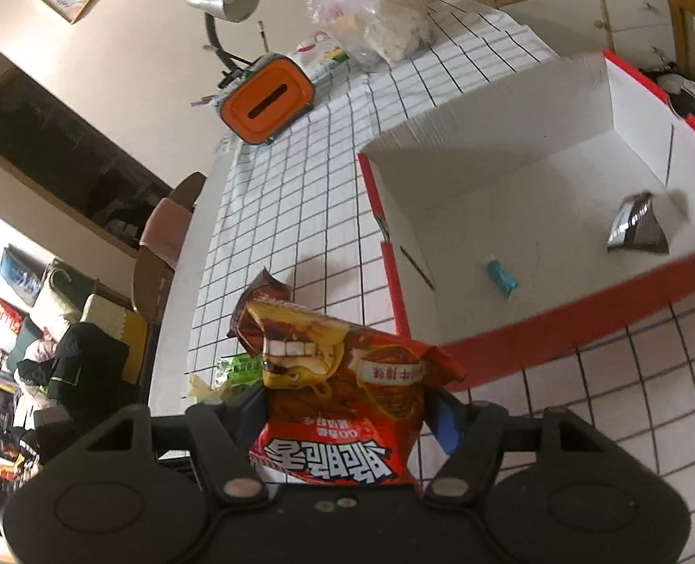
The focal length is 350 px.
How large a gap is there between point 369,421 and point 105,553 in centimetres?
9.5

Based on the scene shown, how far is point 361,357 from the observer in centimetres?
11.7

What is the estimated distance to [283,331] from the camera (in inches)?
4.88

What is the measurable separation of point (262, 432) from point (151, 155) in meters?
1.39

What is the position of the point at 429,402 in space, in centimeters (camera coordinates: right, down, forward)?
(2.9, 4.1, 11.4)

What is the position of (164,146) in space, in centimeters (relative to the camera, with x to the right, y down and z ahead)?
(-69.1, -52.6, 113.8)

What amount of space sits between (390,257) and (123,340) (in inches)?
78.59

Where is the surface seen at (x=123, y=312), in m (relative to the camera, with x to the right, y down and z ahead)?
(-1.332, 0.160, 1.783)

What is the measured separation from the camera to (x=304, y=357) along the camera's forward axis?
4.75 inches

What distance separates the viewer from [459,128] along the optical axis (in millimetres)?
300

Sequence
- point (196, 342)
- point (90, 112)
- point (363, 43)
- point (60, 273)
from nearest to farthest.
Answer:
point (196, 342)
point (363, 43)
point (90, 112)
point (60, 273)

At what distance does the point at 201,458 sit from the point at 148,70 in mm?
1269

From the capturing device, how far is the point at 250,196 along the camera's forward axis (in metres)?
0.62

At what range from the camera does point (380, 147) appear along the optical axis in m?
0.31

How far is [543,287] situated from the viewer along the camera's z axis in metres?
0.27

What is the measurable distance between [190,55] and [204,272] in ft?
2.61

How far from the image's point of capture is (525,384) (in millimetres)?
240

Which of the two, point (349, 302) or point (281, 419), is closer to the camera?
point (281, 419)

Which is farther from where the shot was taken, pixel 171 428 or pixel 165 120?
pixel 165 120

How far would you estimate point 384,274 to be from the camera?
370 mm

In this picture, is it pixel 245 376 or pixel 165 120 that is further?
pixel 165 120

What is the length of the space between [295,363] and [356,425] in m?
0.03

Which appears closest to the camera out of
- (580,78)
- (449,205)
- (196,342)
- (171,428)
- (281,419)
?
(171,428)
